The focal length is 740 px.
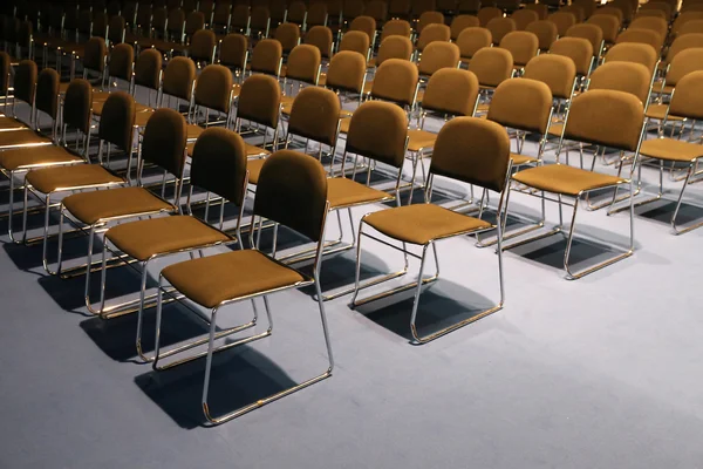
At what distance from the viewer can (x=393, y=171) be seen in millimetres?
6465

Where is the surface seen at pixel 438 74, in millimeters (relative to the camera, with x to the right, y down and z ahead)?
(674, -1236, 5711)

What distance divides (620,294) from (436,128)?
160 inches

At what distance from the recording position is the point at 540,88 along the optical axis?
16.8ft

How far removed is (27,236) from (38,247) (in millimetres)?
226

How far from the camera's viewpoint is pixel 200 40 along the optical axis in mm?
7926

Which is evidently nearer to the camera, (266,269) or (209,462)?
(209,462)

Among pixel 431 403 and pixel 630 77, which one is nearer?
pixel 431 403

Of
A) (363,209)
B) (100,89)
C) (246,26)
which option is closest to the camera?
(363,209)

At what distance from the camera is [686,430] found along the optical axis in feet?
9.98

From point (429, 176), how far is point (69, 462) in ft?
8.38

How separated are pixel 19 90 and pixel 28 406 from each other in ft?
11.8

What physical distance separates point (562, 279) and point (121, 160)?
4.00 metres

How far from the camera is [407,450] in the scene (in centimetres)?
285

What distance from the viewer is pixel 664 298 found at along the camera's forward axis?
4.25m

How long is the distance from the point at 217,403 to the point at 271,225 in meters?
2.21

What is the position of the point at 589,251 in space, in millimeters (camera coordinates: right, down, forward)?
(1579, 112, 4895)

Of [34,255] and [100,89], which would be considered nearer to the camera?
[34,255]

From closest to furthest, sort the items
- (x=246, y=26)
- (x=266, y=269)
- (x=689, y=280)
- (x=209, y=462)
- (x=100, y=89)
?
(x=209, y=462) < (x=266, y=269) < (x=689, y=280) < (x=100, y=89) < (x=246, y=26)

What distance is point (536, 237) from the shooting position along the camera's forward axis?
5094mm

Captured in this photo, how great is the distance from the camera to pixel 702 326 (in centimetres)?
394

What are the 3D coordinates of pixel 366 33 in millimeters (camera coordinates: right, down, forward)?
(173, -2368, 8711)

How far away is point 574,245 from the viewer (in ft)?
16.4
